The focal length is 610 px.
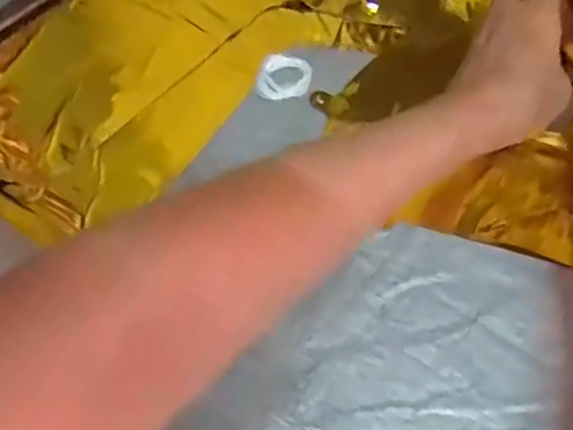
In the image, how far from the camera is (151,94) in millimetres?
445

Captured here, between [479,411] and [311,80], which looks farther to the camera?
[311,80]

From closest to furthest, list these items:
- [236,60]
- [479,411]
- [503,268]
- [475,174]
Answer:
[479,411]
[503,268]
[475,174]
[236,60]

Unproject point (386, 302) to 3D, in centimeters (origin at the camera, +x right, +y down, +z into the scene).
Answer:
(5.9, 5.2, 35.9)

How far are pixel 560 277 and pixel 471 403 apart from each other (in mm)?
98

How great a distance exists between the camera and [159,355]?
0.723 feet

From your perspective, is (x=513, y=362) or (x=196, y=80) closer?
(x=513, y=362)

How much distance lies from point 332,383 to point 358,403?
1.7cm

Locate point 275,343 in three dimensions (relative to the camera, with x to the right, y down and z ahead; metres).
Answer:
(-0.006, 0.072, 0.339)

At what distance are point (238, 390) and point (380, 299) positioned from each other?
0.10 m

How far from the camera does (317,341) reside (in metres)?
0.34

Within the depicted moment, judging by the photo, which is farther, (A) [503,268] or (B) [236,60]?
(B) [236,60]

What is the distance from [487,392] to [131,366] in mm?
209

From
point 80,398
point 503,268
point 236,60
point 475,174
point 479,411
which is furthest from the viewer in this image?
point 236,60

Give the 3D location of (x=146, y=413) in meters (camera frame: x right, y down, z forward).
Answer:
(-0.051, 0.073, 0.223)

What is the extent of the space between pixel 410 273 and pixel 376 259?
0.02m

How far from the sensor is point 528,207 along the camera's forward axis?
40.3 centimetres

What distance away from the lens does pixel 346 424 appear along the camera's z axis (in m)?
0.32

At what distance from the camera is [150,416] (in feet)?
0.74

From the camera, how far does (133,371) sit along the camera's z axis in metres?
0.21

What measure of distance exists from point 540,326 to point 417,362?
0.08m

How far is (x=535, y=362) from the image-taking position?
341 mm

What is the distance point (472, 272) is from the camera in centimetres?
36.8
